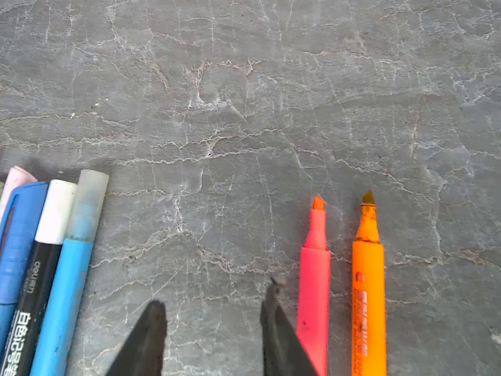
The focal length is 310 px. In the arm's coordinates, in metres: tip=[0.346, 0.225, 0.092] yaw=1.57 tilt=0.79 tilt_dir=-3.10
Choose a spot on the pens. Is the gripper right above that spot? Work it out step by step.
Pens: at (53, 306)
Going straight down, the gripper lands at: (214, 292)
Offset right in the picture: about -0.081 m
Offset up in the picture: about -0.005 m
Picture right, in the arm's axes = (cos(yaw), sin(yaw)) = (cos(1.57), sin(1.57)) = (0.001, 1.000)
Picture up, in the arm's axes = (-sin(yaw), cos(yaw)) = (-1.000, 0.001)
Move = offset right * picture right + offset up * picture up = -0.081 * (0.001, 1.000) + (-0.005) * (-1.000, 0.001) = (0.005, -0.081) m
Target = tip + move = (0.346, 0.225) + (0.005, -0.081) = (0.351, 0.144) m
Length of the move = sqrt(0.005^2 + (-0.081)^2) = 0.081 m
Lined up (within 0.02 m)? 0.081 >= 0.02, so no
